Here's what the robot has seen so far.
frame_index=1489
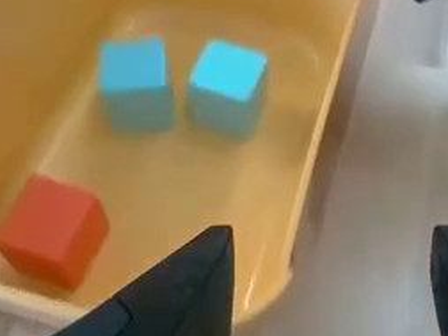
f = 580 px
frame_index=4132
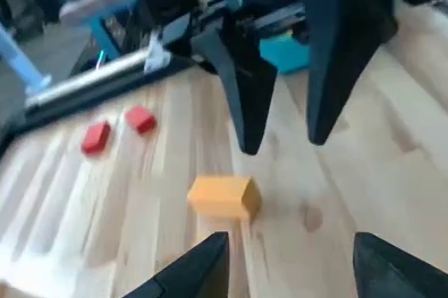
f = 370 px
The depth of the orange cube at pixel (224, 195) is 0.331 m.
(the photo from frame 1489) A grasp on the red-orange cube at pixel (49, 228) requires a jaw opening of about 0.038 m.
